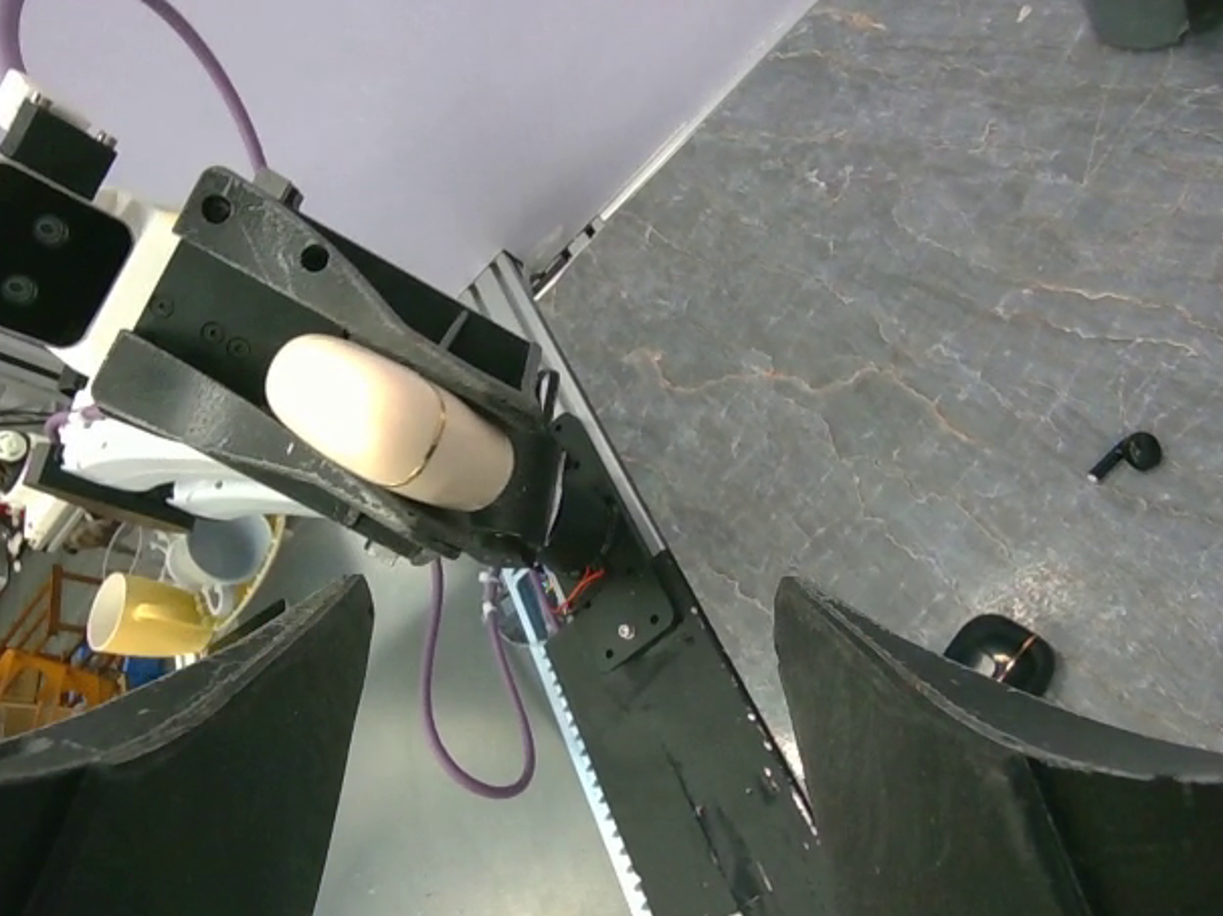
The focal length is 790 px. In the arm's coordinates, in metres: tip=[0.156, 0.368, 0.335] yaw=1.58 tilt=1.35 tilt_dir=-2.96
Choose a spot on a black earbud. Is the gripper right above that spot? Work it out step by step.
Black earbud: pixel (1141, 449)
Spot straight below the gripper: (978, 744)
Error right in the image ≈ 0.100 m
Error up in the image ≈ 0.124 m
Image right, in the arm's axes = (cos(yaw), sin(yaw)) = (cos(1.58), sin(1.58)) = (-0.009, 1.000)
Image up, in the arm's axes = (-sin(yaw), cos(yaw)) = (-1.000, -0.009)
Move = error right × image right + error up × image up = 0.100 × (-0.009, 1.000) + 0.124 × (-1.000, -0.009) = (-0.125, 0.099) m
Target = tip + move = (0.156, 0.368) + (-0.125, 0.099) = (0.031, 0.467) m
Length of the move = √((-0.125)² + 0.099²) = 0.159 m
Lined up (within 0.02 m)? 0.159 ≥ 0.02, so no
